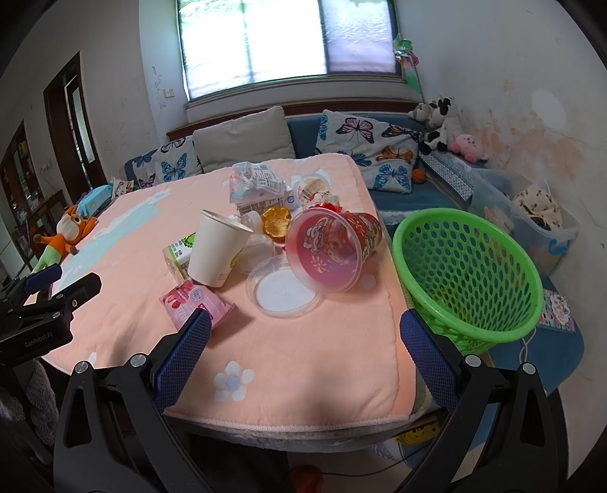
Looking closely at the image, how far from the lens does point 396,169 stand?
44.37 inches

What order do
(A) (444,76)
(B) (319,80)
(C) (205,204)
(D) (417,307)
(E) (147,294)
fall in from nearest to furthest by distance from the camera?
1. (D) (417,307)
2. (E) (147,294)
3. (C) (205,204)
4. (A) (444,76)
5. (B) (319,80)

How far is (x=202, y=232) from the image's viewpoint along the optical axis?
0.26 m

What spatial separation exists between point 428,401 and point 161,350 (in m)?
0.21

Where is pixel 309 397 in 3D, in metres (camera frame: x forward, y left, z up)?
(0.175, -0.003, -0.135)

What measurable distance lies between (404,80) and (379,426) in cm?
232.5

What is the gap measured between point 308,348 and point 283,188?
282mm

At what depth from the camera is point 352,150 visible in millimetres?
1196

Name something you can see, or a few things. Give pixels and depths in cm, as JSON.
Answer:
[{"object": "green basket", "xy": [468, 273], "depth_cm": 39.3}, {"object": "paper cup", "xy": [216, 251], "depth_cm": 26.2}, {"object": "table", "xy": [311, 364], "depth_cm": 20.2}]

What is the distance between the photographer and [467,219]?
1.164ft

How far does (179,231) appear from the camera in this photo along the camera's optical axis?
43.2cm

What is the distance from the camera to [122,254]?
39.4cm

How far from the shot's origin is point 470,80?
2.562 ft

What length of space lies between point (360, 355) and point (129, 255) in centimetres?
46.6

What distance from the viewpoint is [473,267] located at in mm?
380

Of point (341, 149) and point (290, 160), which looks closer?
point (290, 160)

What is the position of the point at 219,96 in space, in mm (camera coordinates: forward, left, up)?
(1715, 785, 1353)

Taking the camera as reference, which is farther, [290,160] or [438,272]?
[290,160]
